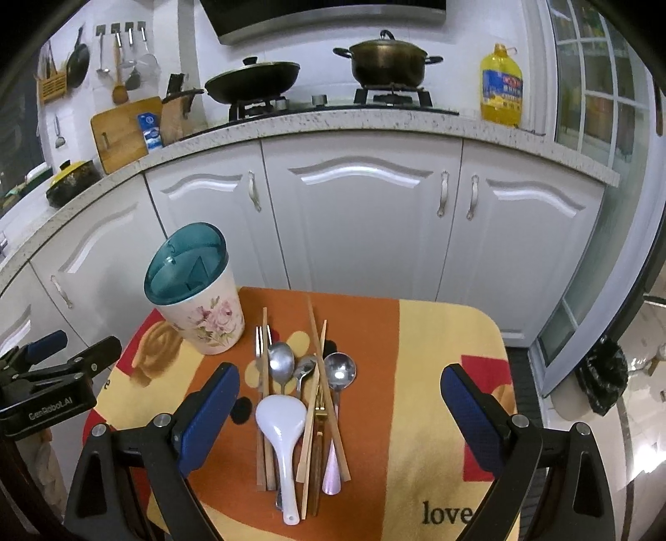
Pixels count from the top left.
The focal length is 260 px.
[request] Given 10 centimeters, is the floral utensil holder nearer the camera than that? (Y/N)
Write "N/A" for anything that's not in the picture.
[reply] N
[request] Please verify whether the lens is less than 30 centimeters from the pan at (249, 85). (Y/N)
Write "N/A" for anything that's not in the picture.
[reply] N
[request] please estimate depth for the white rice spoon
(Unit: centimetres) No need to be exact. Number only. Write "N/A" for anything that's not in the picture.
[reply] 23
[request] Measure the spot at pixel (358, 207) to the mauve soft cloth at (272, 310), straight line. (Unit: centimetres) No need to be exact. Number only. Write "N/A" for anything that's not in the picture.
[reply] N/A
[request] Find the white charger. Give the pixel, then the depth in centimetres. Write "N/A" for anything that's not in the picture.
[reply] N/A
